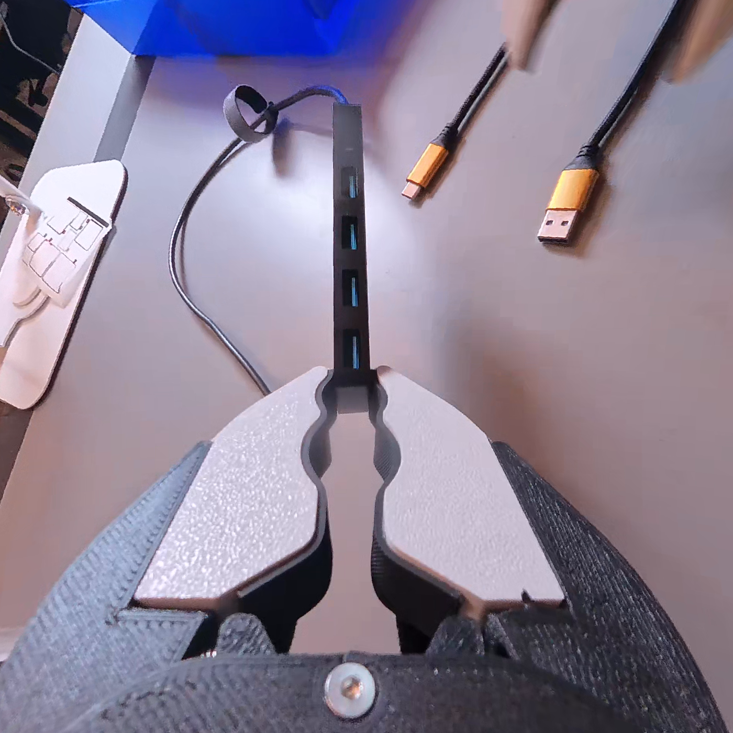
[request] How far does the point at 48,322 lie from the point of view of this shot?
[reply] That's 352 millimeters.
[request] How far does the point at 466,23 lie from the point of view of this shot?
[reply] That's 244 millimeters.
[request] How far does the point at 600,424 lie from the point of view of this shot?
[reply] That's 156 millimeters.
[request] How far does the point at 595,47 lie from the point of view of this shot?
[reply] That's 205 millimeters.
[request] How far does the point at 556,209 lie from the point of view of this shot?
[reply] That's 183 millimeters.
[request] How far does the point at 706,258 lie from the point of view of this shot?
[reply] That's 159 millimeters.
